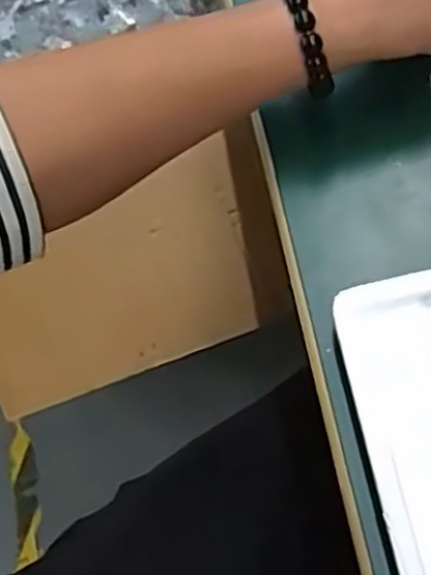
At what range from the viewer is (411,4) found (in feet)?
0.992

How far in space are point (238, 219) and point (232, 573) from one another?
0.981ft

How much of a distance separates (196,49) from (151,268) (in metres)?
0.346

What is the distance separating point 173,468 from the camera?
1.848 feet

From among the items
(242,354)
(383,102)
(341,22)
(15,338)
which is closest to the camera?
(341,22)

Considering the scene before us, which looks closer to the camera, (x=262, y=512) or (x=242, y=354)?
(x=262, y=512)

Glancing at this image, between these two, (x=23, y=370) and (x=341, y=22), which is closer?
(x=341, y=22)

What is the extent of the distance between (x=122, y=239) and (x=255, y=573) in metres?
0.301

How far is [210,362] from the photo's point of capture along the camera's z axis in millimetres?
1082

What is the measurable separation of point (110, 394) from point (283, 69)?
2.770 ft

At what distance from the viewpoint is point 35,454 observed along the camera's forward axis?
109.2cm

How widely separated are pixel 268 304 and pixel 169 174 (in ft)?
0.481

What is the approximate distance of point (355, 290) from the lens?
0.992ft

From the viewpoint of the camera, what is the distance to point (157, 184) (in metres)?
0.626

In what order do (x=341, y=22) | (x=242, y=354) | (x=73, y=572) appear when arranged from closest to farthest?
(x=341, y=22) < (x=73, y=572) < (x=242, y=354)

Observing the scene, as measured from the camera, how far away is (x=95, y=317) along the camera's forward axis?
0.650 m

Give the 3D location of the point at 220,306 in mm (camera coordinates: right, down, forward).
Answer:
(6, 17, 651)

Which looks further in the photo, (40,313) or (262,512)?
(40,313)

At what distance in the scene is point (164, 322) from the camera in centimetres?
65.2

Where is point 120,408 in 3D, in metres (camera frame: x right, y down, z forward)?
(-0.139, 0.185, 1.097)

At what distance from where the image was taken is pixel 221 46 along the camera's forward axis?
31.3 cm

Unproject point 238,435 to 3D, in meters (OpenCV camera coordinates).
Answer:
(0.021, 0.121, 0.573)

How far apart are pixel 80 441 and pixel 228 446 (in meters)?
0.576
